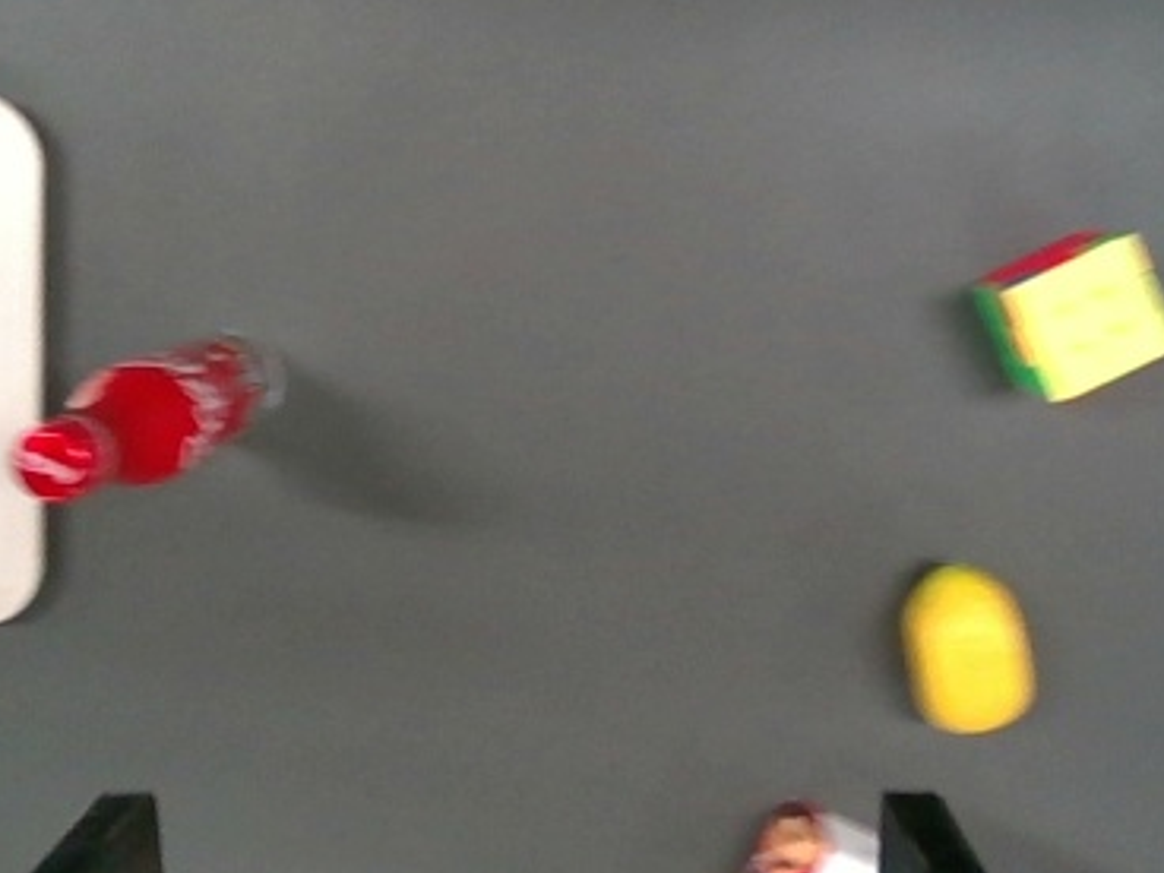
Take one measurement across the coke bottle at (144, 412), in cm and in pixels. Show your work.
Physical size ~ 4.8 cm
Opposite edges: (131, 363), (163, 482)
Size in the image = sqrt((163 - 131)**2 + (482 - 363)**2) = 123 px
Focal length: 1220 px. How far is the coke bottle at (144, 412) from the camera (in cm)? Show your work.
Depth = focal length * physical size / size in the image = 1220 * 4.8 / 123 = 47.6 cm
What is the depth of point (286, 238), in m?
0.588
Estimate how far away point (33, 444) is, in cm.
41.5
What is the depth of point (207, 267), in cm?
59.1
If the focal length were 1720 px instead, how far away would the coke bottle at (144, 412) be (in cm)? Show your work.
Depth = focal length * physical size / size in the image = 1720 * 4.8 / 123 = 67.1 cm
